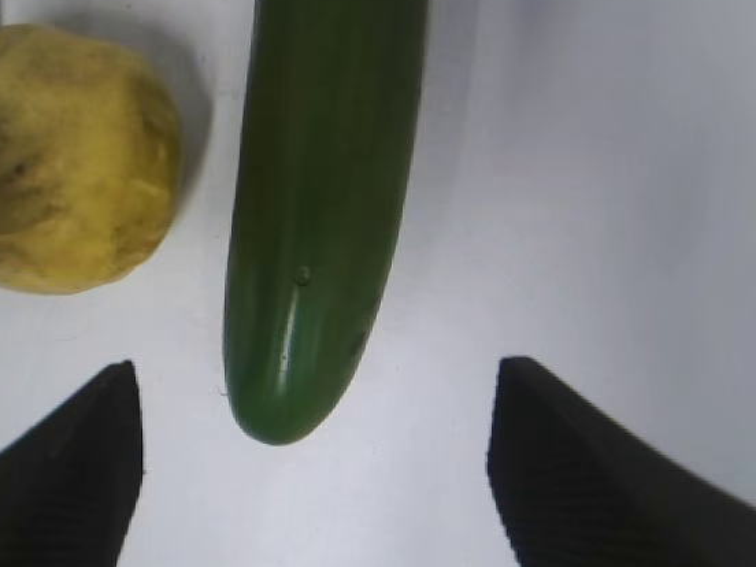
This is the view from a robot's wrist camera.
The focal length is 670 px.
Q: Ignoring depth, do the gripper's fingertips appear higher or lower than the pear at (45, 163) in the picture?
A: lower
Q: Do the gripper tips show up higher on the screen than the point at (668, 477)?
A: yes
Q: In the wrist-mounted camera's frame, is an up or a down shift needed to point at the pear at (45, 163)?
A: up
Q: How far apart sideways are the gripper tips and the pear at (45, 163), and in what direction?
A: 6.2 centimeters to the left
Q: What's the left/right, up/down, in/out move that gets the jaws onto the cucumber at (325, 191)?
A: 0.4 centimeters to the right, 1.7 centimeters up and 6.8 centimeters forward
